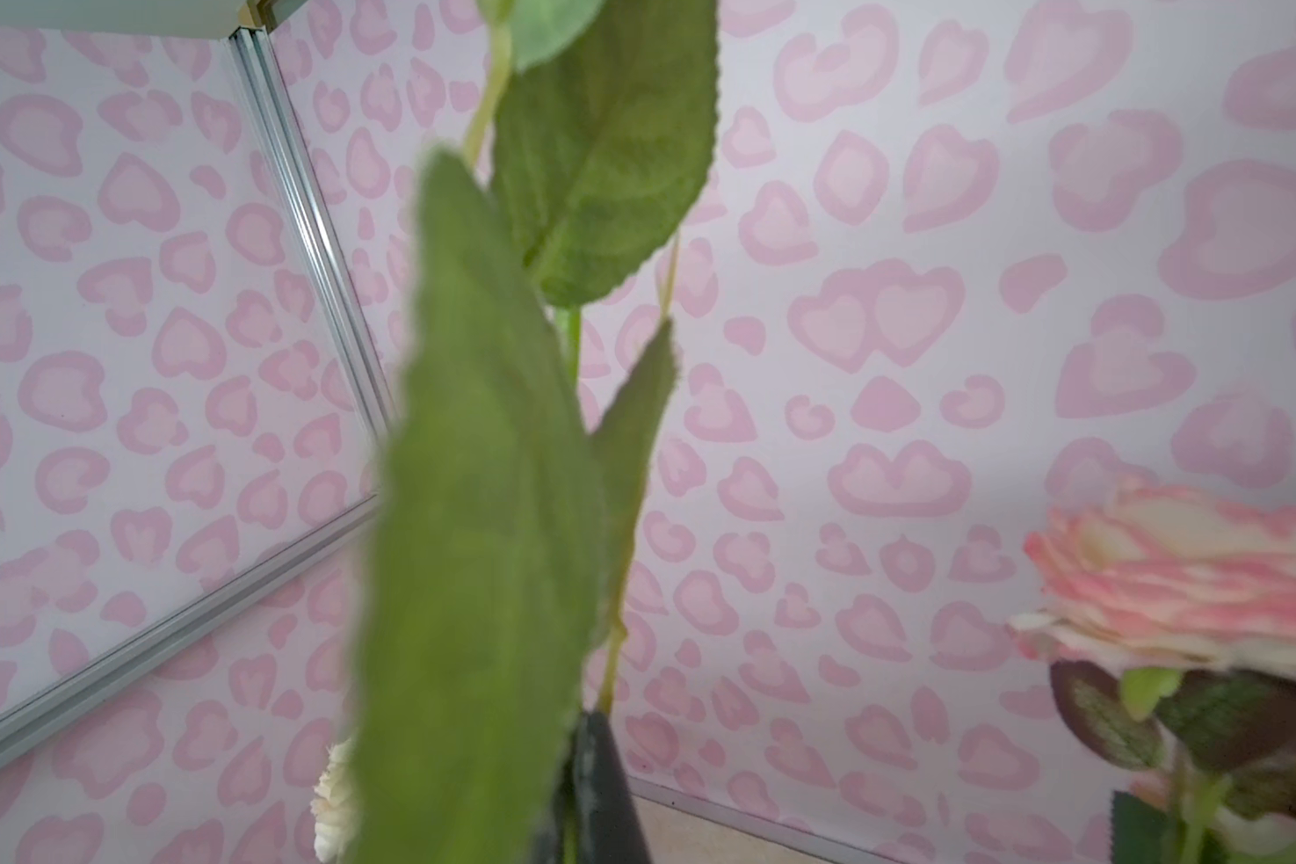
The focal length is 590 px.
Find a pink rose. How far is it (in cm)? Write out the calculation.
Location: (1180, 577)
Opposite edges: (1209, 667), (1223, 500)
Apparent size = √((1223 − 1209)² + (667 − 500)²) = 168 px
Real size ≈ 3.4 cm
Depth = focal length × real size / apparent size = 590 × 3.4 / 168 = 11.9 cm
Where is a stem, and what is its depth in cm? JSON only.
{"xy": [501, 31], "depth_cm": 7.0}
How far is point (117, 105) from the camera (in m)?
0.607
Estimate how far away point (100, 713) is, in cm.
55.9
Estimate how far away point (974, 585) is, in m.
0.473
